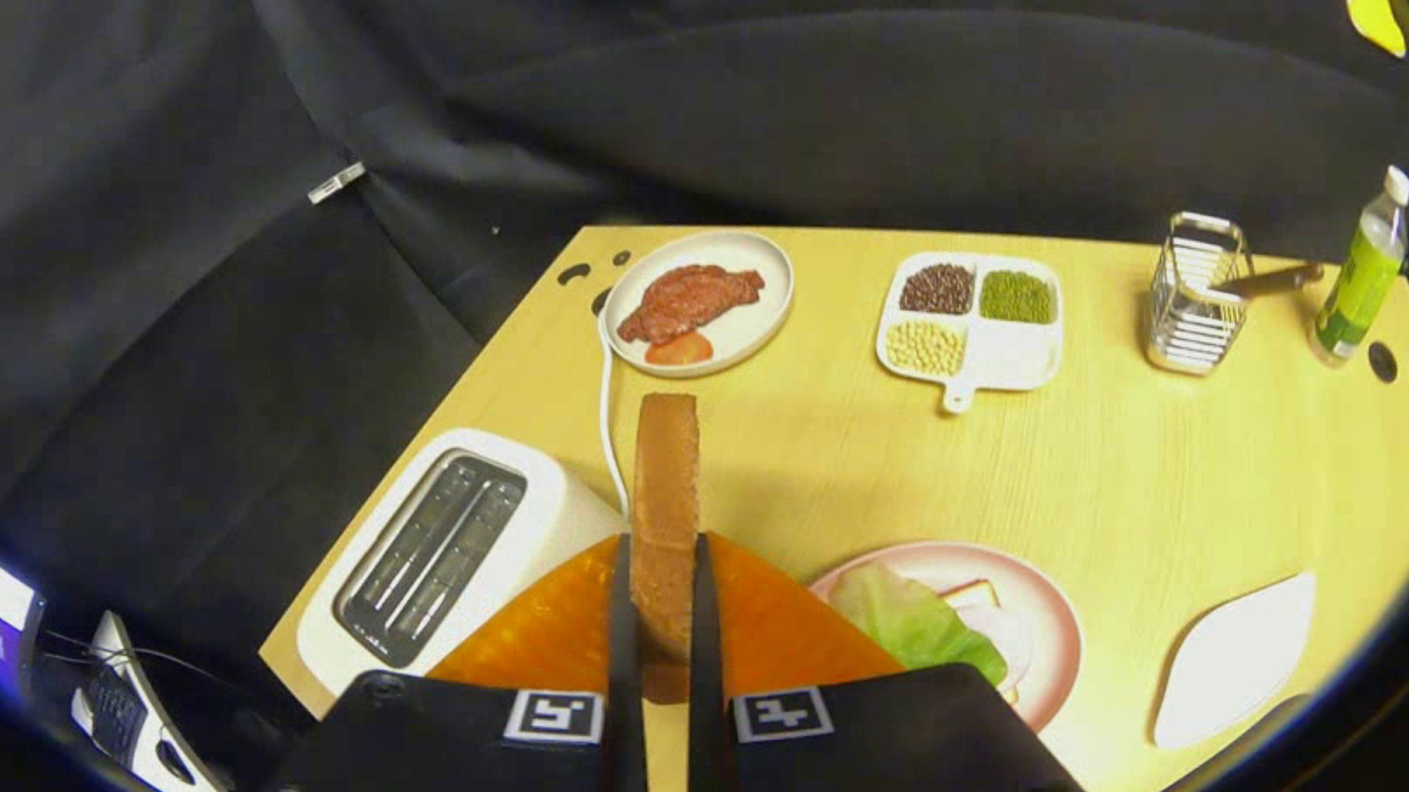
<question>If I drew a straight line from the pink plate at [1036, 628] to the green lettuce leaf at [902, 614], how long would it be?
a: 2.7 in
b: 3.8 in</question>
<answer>b</answer>
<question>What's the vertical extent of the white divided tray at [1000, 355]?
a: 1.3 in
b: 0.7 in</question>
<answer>b</answer>
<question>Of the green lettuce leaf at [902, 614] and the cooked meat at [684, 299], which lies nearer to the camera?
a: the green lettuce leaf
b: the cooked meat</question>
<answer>a</answer>
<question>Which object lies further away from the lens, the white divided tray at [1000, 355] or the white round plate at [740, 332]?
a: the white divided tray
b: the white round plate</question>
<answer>b</answer>
